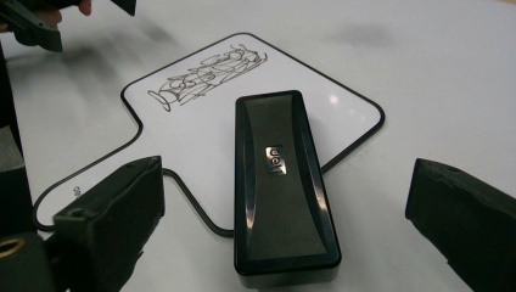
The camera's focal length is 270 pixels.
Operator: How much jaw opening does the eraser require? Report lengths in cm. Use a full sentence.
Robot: From the image, the width of the eraser is estimated at 5 centimeters.
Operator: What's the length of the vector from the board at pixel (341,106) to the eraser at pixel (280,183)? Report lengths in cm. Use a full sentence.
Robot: The estimated distance from the eraser to the board is 11 centimeters.
